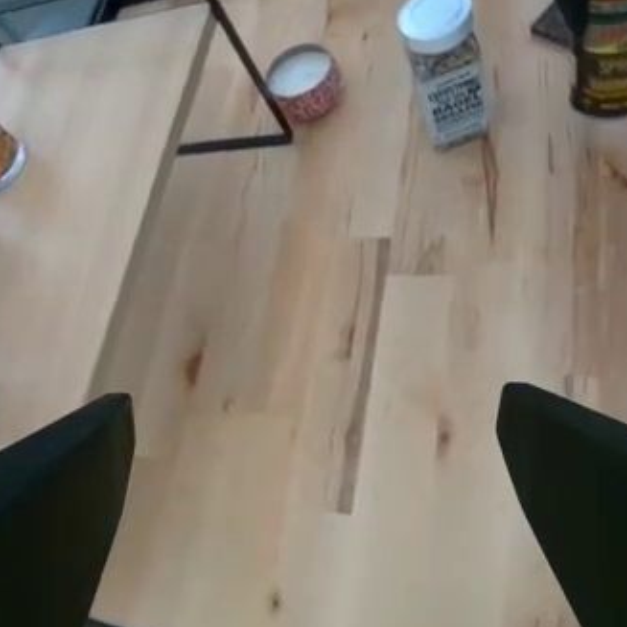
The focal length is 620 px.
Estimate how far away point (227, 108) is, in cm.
57.7
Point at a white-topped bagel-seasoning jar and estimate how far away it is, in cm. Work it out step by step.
Position in the image: (440, 60)
Opposite edges: (414, 74), (479, 56)
Size in pixels = sqrt((479 - 414)^2 + (74 - 56)^2) = 67 px
True size ≈ 4.1 cm
Distance from the camera = focal length * true size / size in pixels = 620 * 4.1 / 67 = 37.9 cm
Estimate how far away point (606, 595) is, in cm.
7.9
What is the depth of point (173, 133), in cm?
37.4
